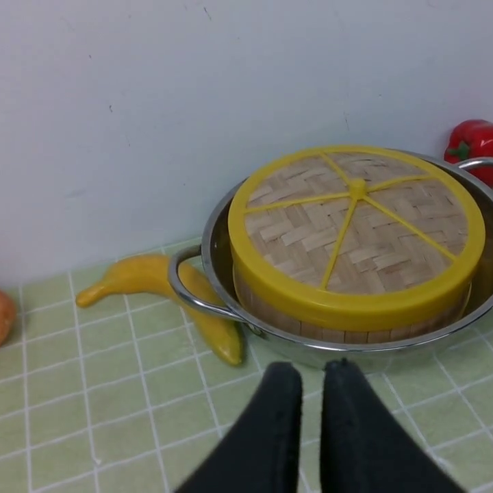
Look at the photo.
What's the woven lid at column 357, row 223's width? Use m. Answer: approximately 0.208 metres
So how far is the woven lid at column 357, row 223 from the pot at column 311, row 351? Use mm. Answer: approximately 111 millimetres
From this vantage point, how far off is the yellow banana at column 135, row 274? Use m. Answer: approximately 0.590 metres
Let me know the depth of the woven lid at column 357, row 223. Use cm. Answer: approximately 50.3 centimetres
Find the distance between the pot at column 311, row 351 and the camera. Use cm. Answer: approximately 47.4 centimetres
